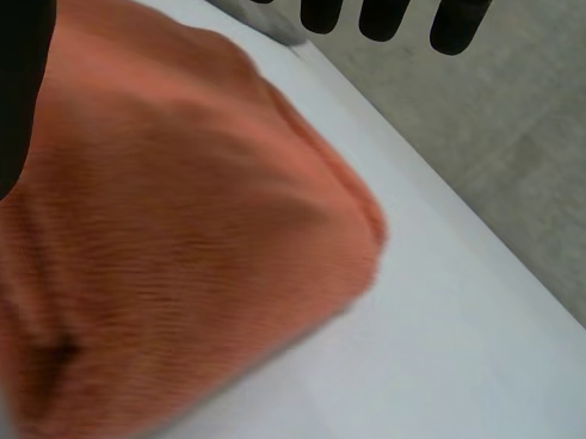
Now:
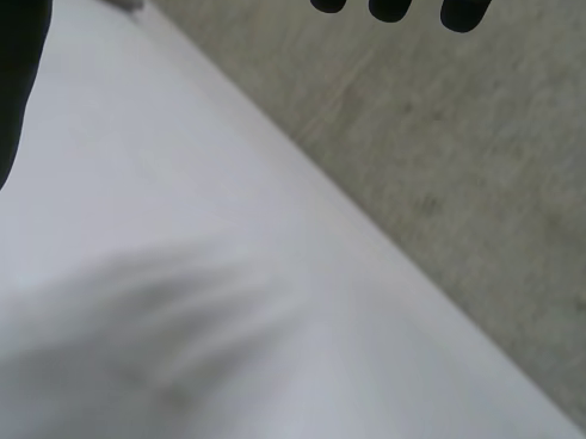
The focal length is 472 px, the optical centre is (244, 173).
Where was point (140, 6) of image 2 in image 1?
[302, 42]
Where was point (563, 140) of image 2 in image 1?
out of view
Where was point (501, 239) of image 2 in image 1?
out of view
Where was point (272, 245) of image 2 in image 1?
[491, 338]
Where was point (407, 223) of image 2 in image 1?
out of view
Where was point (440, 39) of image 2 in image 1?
out of view
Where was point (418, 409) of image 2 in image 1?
out of view
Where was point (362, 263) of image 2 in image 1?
[561, 349]
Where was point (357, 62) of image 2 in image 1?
[537, 109]
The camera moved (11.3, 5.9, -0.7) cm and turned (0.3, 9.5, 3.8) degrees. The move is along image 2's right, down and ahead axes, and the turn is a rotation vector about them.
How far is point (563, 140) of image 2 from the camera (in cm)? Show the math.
Match in image 1: out of view, so can't triangulate
Depth by eye ~ 55.5 cm
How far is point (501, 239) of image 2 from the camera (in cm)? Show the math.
Match in image 1: out of view, so can't triangulate
Depth by eye ~ 58.8 cm
